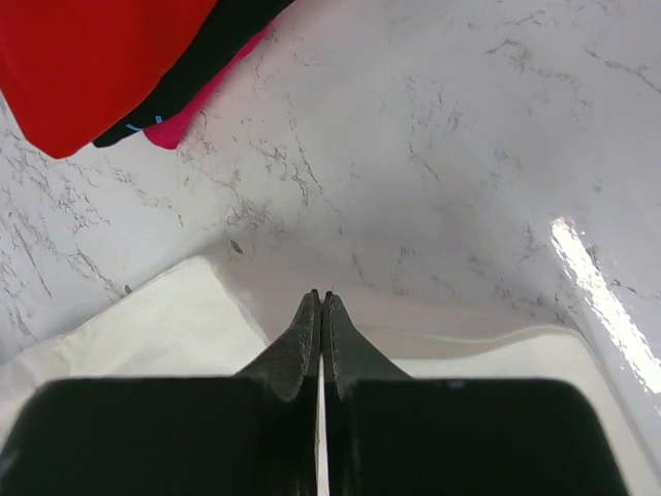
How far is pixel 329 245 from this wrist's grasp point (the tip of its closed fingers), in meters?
0.111

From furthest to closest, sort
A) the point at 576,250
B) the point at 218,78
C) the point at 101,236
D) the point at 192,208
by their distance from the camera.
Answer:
1. the point at 101,236
2. the point at 192,208
3. the point at 218,78
4. the point at 576,250

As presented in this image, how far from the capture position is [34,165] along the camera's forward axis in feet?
1.254

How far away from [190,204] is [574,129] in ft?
0.819

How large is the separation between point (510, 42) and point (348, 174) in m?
0.107

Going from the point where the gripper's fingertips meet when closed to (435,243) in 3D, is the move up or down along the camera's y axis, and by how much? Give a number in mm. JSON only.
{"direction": "up", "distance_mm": 24}

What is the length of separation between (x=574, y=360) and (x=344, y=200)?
15.2 centimetres

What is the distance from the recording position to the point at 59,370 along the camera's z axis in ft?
1.269

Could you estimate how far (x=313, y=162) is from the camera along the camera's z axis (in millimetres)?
254

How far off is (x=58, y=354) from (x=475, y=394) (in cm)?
45.3

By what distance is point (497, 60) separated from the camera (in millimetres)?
201

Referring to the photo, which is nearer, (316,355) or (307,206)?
(316,355)

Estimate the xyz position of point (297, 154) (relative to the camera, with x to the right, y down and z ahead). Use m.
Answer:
(-0.020, -0.060, 0.258)

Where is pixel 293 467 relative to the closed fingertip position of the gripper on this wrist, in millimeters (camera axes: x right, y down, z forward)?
(-3, 11, -91)

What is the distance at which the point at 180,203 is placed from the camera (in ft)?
1.011

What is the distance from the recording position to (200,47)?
0.204 m

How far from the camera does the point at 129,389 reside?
0.034 m

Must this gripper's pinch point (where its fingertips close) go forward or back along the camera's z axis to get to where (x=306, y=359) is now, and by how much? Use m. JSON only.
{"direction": "back", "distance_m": 0.061}

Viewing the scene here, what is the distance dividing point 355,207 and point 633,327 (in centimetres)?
15.5

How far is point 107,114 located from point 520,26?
0.708 ft

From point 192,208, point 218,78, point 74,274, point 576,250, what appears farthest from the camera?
point 74,274

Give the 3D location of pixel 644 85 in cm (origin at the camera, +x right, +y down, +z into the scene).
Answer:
(14.1, -7.3, 17.8)

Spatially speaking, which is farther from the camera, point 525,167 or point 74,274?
point 74,274

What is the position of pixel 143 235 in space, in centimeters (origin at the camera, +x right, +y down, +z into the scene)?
(-15.3, -1.1, 33.1)

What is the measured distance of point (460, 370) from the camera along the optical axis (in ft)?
0.762

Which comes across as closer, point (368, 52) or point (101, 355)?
point (368, 52)

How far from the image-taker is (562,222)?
0.656ft
